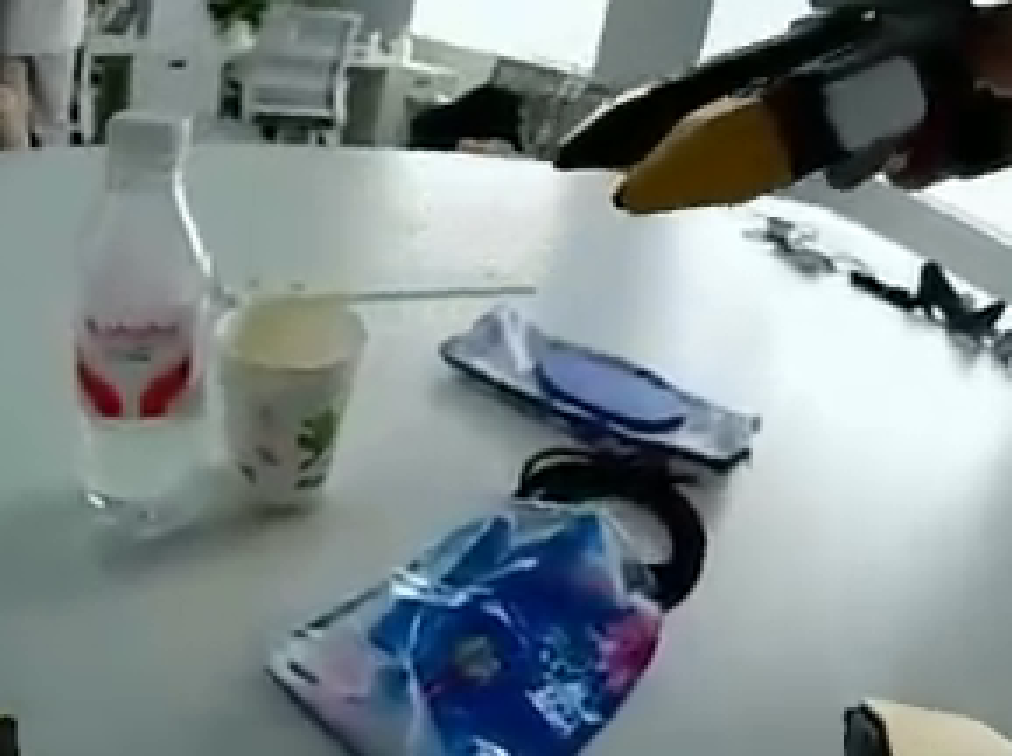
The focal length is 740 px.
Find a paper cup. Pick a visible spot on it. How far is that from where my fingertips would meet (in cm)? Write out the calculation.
Where the fingertips would meet: at (393, 693), depth ≈ 12.4 cm
Paper cup: at (285, 376), depth ≈ 29.8 cm
Forward = object depth − fingertip depth = 29.8 − 12.4 = 17.4 cm
Right of the fingertips ≈ -4.7 cm
Down from the fingertips ≈ -6.3 cm
Distance = √(forward² + right² + down²) = √(17.4² + (-4.7)² + (-6.3)²) = 19.1 cm
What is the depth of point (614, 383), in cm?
49.5
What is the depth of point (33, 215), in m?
0.652
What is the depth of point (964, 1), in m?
0.171
